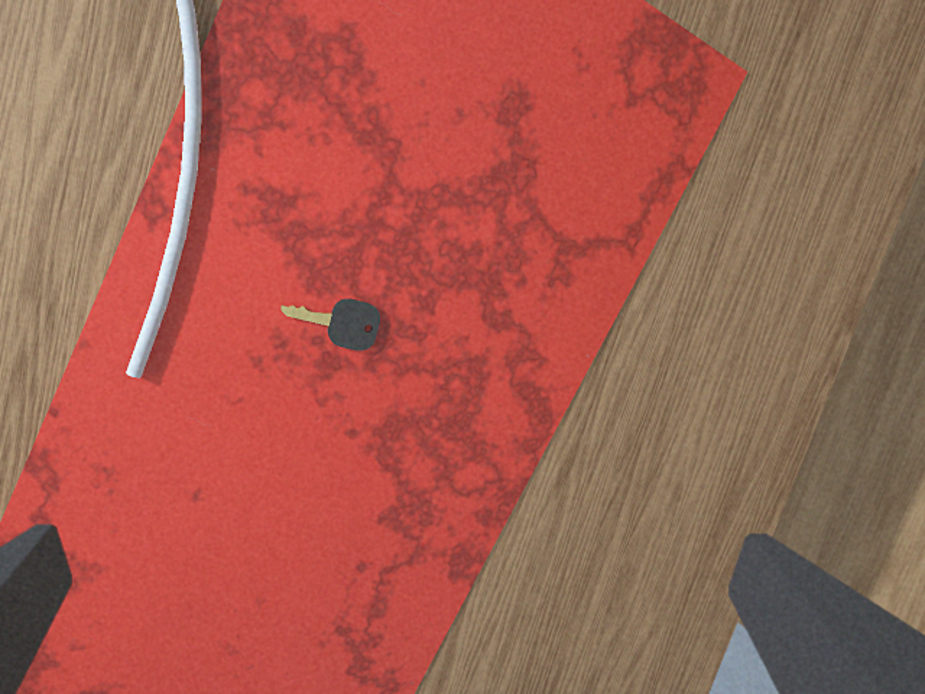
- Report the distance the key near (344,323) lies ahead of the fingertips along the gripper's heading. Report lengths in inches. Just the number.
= 7.5
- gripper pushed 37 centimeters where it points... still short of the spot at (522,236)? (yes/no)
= no
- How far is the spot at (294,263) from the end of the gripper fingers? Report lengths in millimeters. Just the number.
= 203
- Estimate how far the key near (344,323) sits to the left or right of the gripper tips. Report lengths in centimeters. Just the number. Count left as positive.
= +2.3
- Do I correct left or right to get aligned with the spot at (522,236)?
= right
